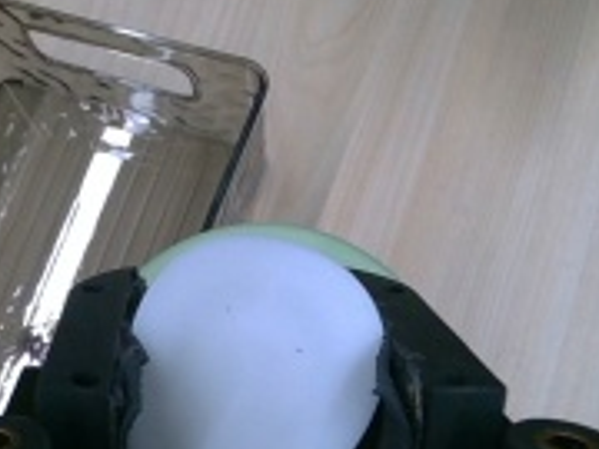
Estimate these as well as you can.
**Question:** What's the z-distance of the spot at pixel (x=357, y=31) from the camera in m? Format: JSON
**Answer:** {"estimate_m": 0.387}

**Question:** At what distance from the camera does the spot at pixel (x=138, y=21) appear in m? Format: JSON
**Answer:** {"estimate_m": 0.388}

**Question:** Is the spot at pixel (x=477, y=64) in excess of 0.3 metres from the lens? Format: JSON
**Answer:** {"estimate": true}

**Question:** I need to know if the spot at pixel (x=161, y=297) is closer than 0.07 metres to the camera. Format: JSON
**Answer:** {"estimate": false}

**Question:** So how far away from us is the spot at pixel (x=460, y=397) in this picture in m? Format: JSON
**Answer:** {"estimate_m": 0.079}

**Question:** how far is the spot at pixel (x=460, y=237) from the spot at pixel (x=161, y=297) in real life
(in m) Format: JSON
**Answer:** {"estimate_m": 0.264}

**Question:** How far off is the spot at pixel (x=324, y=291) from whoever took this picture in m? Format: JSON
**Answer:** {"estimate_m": 0.104}

